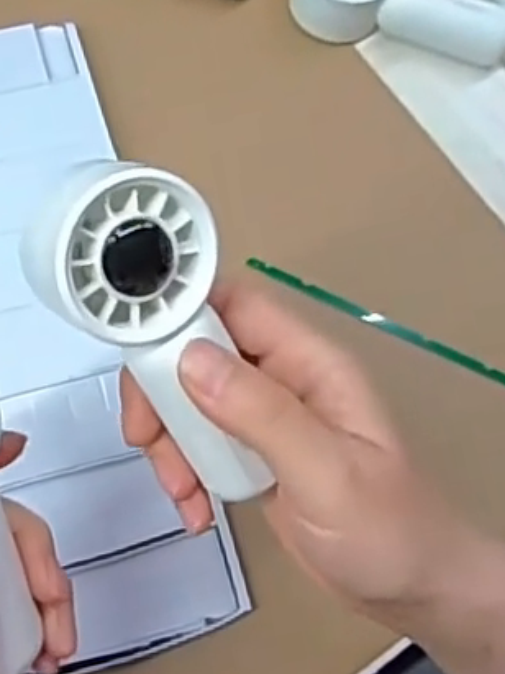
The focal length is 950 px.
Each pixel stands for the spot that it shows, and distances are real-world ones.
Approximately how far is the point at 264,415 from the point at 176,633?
0.172m

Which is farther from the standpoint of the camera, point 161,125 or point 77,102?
point 161,125

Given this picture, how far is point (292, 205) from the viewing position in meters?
0.538

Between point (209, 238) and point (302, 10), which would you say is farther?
point (302, 10)

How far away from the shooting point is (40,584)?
28.4 centimetres

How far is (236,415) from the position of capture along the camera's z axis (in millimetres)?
259

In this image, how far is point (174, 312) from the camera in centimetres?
26.2

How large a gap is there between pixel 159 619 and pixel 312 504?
15.8 cm

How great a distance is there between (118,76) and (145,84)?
0.015m

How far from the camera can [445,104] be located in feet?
1.608

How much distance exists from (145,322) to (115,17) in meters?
0.293

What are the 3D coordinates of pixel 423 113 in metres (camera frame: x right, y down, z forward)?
(0.086, -0.113, 0.485)

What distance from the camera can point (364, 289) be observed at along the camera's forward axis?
53.6cm

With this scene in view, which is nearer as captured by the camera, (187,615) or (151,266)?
(151,266)

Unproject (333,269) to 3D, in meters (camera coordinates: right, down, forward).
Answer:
(0.045, -0.038, 0.541)

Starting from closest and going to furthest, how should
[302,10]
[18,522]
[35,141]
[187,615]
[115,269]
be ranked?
[115,269]
[18,522]
[187,615]
[35,141]
[302,10]

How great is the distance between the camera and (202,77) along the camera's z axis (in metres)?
0.515

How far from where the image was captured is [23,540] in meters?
0.284

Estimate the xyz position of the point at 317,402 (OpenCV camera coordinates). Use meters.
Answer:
(0.018, 0.019, 0.278)

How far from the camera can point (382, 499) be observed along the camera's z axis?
267mm

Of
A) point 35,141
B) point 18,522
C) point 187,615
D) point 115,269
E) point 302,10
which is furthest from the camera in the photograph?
point 302,10

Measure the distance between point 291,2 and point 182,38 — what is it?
6.1 centimetres

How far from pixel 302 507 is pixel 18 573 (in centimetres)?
8.7
